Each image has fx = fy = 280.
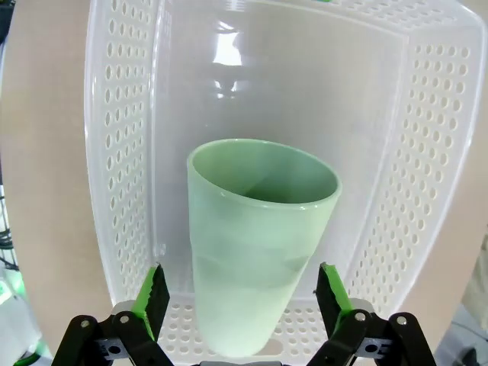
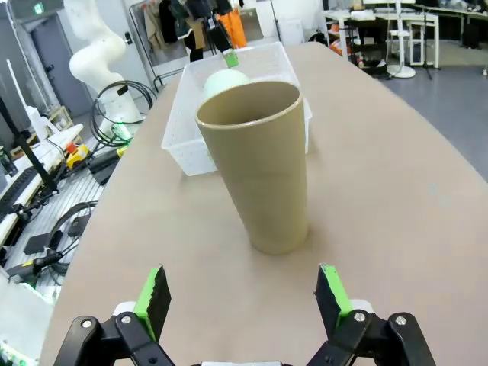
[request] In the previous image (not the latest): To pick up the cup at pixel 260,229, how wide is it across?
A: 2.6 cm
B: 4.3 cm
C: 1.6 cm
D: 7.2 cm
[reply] D
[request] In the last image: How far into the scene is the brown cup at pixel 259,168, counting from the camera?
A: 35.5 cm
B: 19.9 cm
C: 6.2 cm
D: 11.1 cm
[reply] B
